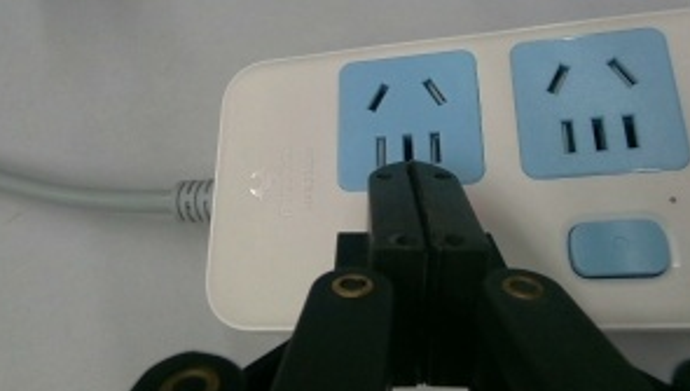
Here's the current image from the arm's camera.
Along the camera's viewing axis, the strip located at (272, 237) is 12.2 cm out.
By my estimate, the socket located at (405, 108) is 12.2 cm from the camera.
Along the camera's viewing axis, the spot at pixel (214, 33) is 18.1 cm out.
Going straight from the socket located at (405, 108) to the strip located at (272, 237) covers 4.4 cm.
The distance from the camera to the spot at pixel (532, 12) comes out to 15.2 cm.
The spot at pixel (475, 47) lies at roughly 12.2 cm from the camera.
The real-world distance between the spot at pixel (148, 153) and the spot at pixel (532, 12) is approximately 13.3 cm.
